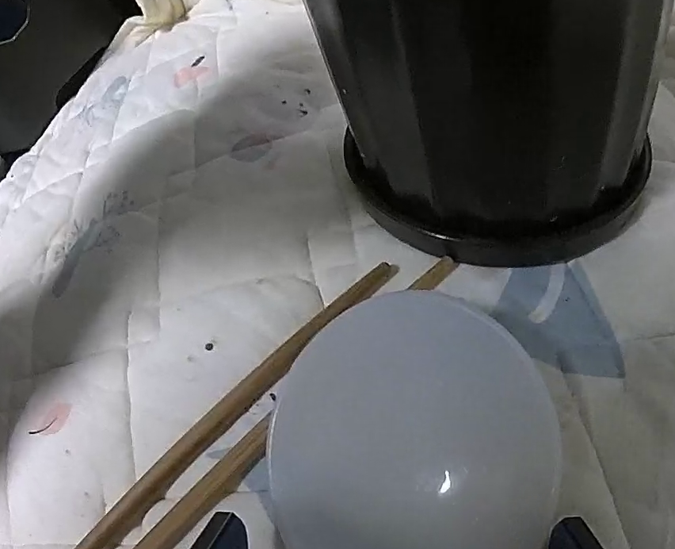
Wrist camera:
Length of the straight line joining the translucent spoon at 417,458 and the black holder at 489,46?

9.4 cm

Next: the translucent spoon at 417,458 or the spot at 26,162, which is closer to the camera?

the translucent spoon at 417,458

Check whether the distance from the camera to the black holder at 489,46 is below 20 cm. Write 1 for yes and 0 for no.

1

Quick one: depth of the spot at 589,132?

11.0 cm

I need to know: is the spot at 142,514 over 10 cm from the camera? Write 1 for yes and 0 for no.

1

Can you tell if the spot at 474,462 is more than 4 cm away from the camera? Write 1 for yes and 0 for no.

1

